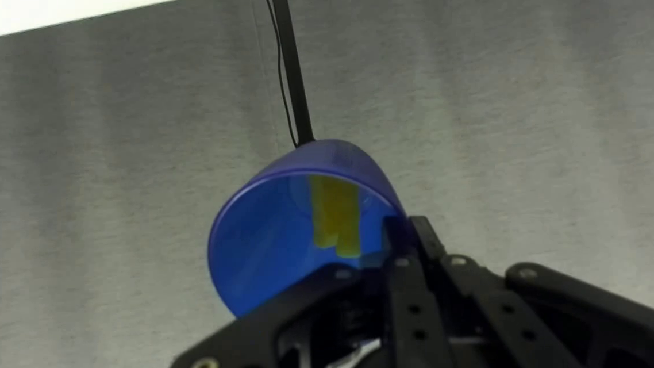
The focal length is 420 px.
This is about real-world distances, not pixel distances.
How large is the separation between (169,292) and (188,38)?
63.1 centimetres

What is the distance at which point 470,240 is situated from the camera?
3.349ft

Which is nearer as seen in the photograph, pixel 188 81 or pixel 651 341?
pixel 651 341

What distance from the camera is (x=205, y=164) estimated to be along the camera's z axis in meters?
1.033

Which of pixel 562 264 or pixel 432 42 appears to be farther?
pixel 432 42

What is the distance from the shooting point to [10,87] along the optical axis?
3.647 feet

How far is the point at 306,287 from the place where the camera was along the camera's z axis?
0.114m

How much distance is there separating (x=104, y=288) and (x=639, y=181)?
1301 millimetres

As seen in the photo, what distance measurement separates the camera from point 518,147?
104.6 cm

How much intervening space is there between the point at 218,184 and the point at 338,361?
94.3 cm

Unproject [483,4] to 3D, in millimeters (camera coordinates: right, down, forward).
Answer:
(404, -466, 1102)

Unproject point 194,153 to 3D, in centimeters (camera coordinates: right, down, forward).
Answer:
(-32.7, -7.6, 103.9)

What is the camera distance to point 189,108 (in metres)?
1.057

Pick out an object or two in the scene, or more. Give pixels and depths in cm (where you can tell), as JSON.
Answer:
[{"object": "blue cup", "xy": [277, 248]}, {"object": "grey curtain", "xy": [117, 154], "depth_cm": 105.5}]

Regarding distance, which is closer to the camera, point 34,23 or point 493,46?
point 34,23

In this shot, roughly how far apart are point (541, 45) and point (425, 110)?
332 mm

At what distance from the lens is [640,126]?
1030 mm

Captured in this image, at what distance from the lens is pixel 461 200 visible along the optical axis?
40.90 inches
